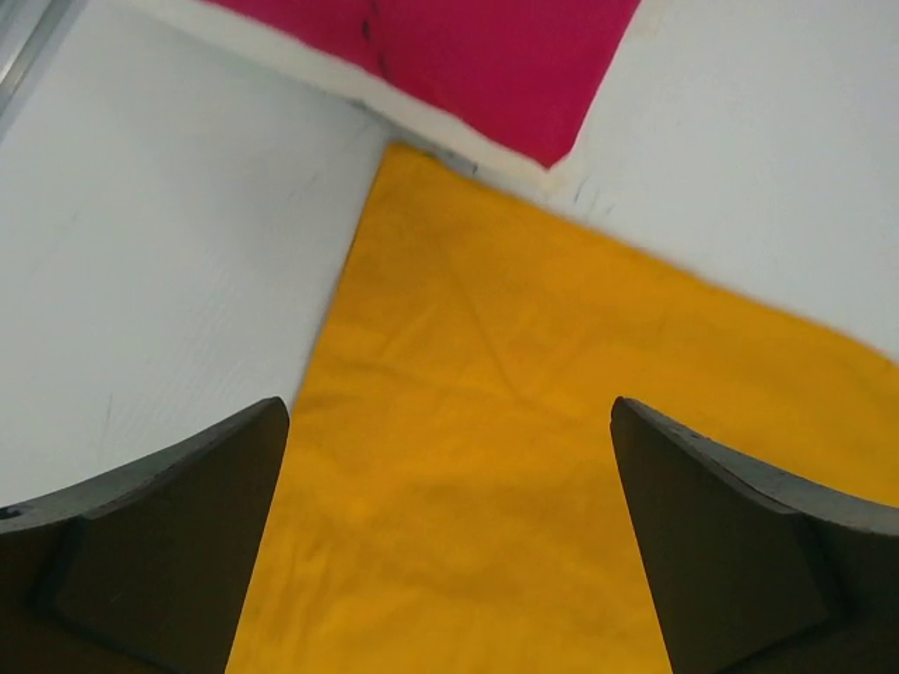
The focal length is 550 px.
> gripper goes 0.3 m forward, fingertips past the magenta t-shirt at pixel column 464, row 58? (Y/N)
Y
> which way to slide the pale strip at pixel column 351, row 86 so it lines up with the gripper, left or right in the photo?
right
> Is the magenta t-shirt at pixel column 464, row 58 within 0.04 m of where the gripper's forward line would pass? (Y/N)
Y
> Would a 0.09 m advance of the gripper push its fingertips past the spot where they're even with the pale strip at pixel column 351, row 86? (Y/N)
N
